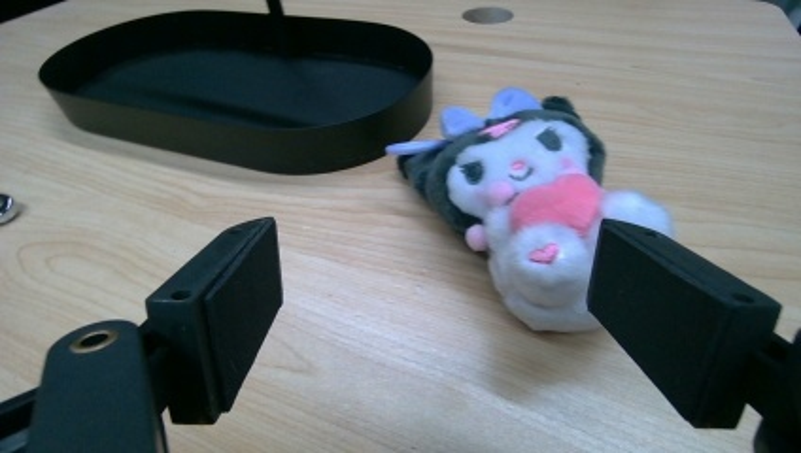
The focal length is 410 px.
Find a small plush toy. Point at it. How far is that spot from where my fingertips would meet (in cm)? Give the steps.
Where the fingertips would meet: at (432, 250), depth: about 11.2 cm
Small plush toy: at (528, 202), depth: about 13.6 cm
Ahead = object depth - fingertip depth = 13.6 - 11.2 = 2.4 cm
Right of the fingertips: about 3.4 cm
Down from the fingertips: about -1.4 cm
Total distance = sqrt(ahead^2 + right^2 + down^2) = sqrt(2.4^2 + 3.4^2 + (-1.4)^2) = 4.4 cm
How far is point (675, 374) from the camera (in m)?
0.07
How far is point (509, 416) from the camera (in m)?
0.13
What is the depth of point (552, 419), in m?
0.13
